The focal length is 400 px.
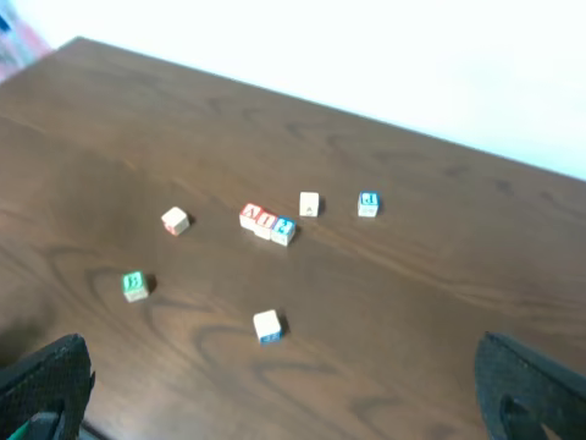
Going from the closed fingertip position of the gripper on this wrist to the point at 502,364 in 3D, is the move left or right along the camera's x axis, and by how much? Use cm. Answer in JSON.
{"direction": "right", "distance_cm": 4.8}

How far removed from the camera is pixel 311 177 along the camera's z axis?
75.1cm

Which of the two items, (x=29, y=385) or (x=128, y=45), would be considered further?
(x=128, y=45)

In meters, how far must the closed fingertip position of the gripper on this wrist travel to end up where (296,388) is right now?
0.462

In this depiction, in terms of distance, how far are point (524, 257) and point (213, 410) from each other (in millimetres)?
528

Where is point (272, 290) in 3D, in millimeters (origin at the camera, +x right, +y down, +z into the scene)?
(-31, 107, 605)

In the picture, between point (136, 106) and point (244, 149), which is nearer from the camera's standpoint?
point (244, 149)

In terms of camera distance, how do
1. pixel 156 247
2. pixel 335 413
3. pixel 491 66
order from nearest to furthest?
pixel 335 413
pixel 156 247
pixel 491 66

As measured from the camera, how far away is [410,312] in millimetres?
587

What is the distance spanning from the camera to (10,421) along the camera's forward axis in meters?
0.066

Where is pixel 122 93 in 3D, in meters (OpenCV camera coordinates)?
(-0.402, -0.298, 0.913)

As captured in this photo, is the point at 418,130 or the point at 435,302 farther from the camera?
the point at 418,130

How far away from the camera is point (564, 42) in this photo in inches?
25.36

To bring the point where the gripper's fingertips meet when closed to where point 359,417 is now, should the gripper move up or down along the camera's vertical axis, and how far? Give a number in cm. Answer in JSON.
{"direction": "down", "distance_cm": 21.2}

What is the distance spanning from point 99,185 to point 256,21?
1.575ft

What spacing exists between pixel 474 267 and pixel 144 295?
1.682 feet

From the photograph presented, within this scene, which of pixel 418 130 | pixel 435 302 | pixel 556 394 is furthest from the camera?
pixel 418 130

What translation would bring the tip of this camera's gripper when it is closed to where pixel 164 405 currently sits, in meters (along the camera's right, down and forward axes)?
(-0.162, 0.204, 0.407)

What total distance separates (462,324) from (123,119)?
768mm

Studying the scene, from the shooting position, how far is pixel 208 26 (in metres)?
0.916

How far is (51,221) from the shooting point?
678 mm

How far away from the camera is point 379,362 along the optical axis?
54.0cm

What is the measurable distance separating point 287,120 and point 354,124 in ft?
0.471

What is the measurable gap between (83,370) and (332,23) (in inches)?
32.45

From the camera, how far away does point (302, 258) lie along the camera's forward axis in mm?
640

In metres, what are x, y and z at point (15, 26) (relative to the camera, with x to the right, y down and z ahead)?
(-0.858, -0.598, 1.172)

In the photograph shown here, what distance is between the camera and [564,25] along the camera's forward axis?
0.629 metres
